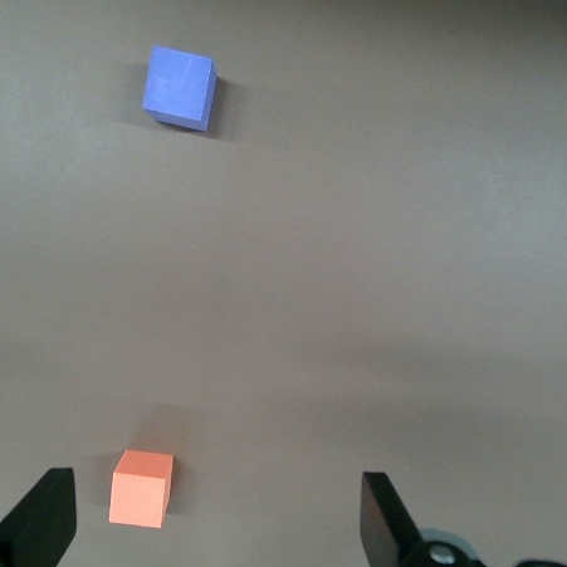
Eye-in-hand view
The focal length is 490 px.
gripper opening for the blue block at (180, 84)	6.5 cm
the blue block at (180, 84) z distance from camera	47.6 cm
